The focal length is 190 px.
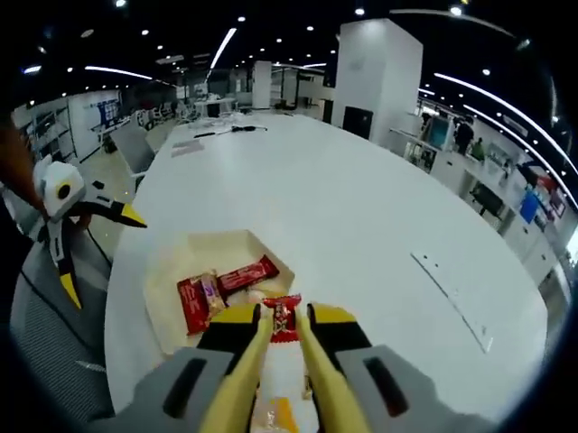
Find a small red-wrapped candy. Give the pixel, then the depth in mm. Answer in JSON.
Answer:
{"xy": [284, 322], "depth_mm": 118}

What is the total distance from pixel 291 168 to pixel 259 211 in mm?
249

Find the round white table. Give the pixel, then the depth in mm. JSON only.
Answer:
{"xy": [343, 198], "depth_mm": 472}

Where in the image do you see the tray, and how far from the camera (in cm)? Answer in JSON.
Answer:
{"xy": [172, 271], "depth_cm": 25.5}

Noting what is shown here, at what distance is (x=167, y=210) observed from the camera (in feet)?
1.275

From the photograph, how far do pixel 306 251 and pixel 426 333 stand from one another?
0.258m

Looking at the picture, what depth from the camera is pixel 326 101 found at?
312.5 cm

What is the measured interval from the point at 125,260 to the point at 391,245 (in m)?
0.535

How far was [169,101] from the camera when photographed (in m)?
4.511

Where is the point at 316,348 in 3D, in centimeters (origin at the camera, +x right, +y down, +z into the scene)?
(1.2, 5.1, 6.3)

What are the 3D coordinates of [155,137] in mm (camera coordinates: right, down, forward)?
(-3320, -2162, 3702)

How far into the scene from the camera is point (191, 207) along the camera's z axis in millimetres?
402

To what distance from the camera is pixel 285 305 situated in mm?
126

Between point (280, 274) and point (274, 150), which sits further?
point (274, 150)

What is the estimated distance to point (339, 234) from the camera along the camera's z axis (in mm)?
366

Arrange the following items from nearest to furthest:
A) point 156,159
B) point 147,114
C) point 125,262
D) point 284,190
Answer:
1. point 125,262
2. point 284,190
3. point 156,159
4. point 147,114

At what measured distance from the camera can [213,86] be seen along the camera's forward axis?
4708mm

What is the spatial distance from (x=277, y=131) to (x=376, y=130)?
202.0cm

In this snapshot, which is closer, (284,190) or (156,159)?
(284,190)

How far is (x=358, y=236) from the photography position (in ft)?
1.195
